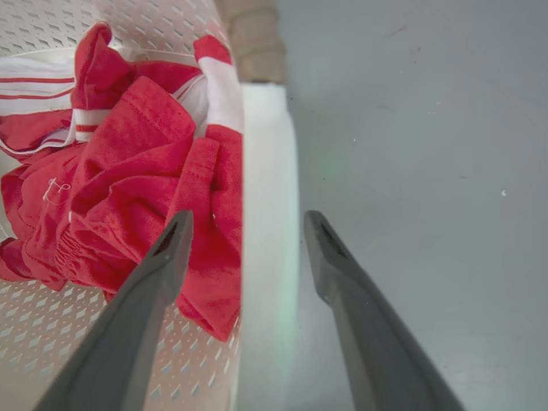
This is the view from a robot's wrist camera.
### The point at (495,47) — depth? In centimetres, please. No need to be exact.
20 centimetres

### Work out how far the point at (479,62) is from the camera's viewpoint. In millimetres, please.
201 millimetres

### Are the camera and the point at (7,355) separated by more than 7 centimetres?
yep

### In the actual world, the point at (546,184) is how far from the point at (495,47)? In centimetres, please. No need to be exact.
11 centimetres

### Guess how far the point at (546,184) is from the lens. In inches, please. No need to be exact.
9 inches

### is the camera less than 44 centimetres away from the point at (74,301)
yep

